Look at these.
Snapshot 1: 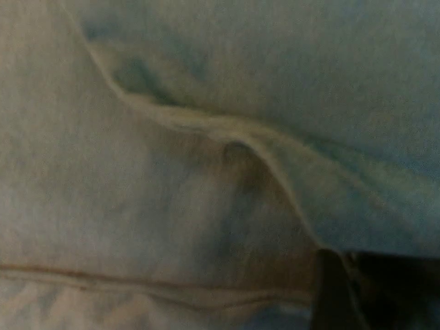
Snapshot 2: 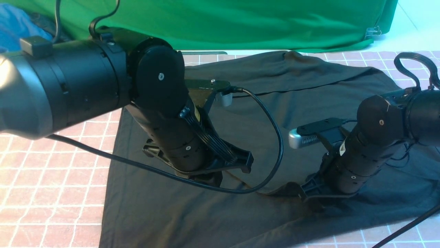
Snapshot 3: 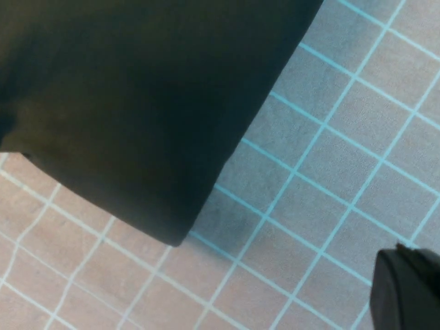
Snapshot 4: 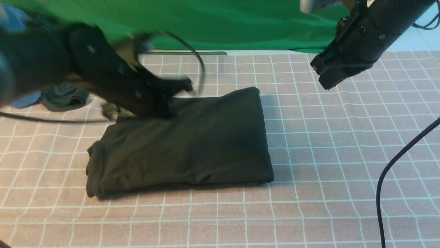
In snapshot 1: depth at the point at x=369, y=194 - 10.6 cm.
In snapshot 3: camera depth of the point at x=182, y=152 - 27.5 cm.
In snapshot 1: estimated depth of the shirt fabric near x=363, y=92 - 10.6 cm.
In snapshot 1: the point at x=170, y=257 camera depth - 12.5 cm.
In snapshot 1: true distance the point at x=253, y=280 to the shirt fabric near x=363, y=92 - 6.2 cm.
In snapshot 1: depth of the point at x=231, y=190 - 12.0 cm.
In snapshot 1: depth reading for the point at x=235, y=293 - 12.4 cm.
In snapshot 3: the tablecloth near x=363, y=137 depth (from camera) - 28.4 cm.
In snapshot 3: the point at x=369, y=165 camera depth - 28.4 cm.
